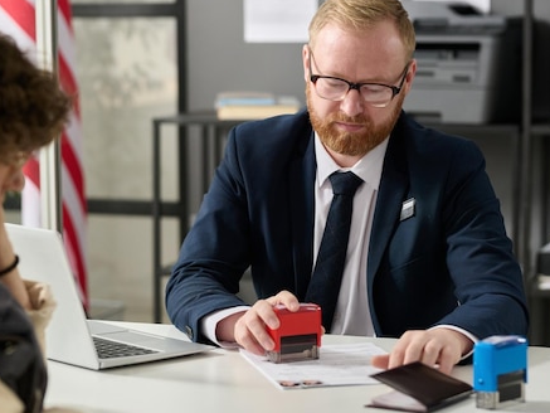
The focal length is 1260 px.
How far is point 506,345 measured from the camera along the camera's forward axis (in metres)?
1.78

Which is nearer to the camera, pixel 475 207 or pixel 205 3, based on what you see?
pixel 475 207

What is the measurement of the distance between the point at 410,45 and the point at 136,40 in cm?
261

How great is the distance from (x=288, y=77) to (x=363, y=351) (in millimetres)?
2686

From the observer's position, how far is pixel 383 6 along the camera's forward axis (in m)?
2.43

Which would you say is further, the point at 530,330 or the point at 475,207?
the point at 530,330

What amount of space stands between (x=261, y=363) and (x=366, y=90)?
2.06 ft

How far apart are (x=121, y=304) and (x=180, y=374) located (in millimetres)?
2521

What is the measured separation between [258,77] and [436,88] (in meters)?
0.84

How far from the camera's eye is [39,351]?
1513 millimetres

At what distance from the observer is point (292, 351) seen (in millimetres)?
2026

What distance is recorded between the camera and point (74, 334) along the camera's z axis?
199 cm

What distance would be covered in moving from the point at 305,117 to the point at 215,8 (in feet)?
7.61

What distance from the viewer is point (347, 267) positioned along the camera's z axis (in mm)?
2415

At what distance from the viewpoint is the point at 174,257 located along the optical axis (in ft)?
16.2

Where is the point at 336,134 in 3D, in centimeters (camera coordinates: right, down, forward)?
(12, -14, 240)

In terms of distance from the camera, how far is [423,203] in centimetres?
238

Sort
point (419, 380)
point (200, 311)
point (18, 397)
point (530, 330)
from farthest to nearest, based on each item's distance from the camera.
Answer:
point (530, 330) → point (200, 311) → point (419, 380) → point (18, 397)

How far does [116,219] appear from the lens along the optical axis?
16.6 ft

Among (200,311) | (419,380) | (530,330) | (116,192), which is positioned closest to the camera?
(419,380)

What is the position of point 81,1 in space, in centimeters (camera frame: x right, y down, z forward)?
(-76, -80, 494)

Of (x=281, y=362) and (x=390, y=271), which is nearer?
(x=281, y=362)

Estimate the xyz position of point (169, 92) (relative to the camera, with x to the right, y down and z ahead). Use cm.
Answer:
(-41, -44, 490)
